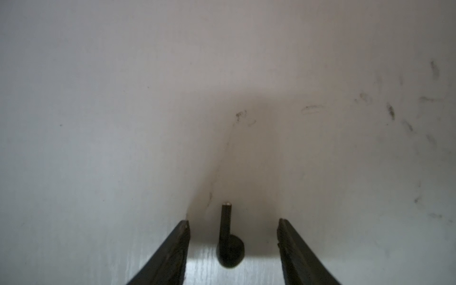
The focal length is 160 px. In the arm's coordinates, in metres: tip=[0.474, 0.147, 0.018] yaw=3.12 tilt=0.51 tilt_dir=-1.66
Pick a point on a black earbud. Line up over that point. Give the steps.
Black earbud: at (230, 246)
Going straight down, the gripper lands at: (232, 229)
Offset right in the picture ≈ -0.001 m
Offset up in the picture ≈ -0.009 m
Picture right, in the arm's axes = (cos(yaw), sin(yaw)) = (cos(3.12), sin(3.12)) = (-1.000, 0.022)
Picture up, in the arm's axes = (-sin(yaw), cos(yaw)) = (-0.022, -1.000)
Move = offset right × picture right + offset up × picture up = -0.001 × (-1.000, 0.022) + (-0.009) × (-0.022, -1.000) = (0.001, 0.009) m
Target = tip + move = (0.474, 0.147) + (0.001, 0.009) = (0.475, 0.156) m
Distance to move = √(0.001² + 0.009²) = 0.009 m
Lined up to begin with (within 0.02 m)? 0.009 < 0.02, so yes
